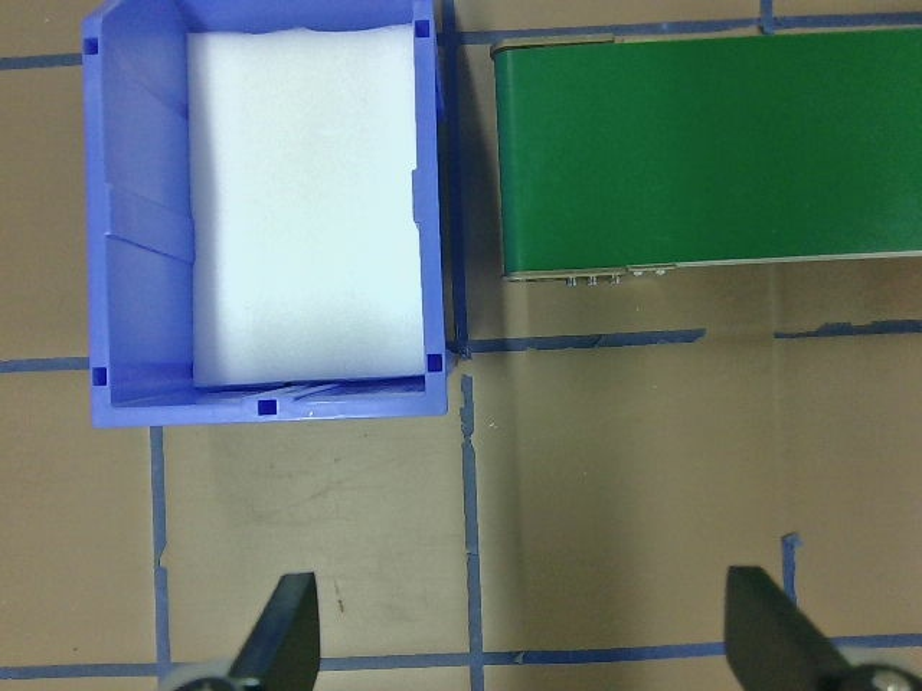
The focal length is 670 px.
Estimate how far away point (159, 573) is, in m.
0.522
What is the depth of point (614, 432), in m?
0.511
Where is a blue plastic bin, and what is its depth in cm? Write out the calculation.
Pixel: (141, 241)
Endpoints: (88, 214), (436, 204)
Size in the image = √((436 − 88)² + (214 − 204)²) = 348 px
Real size ≈ 21.2 cm
Distance from the camera = focal length × real size ÷ size in the image = 670 × 21.2 ÷ 348 = 40.8 cm
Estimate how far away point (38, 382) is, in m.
0.525
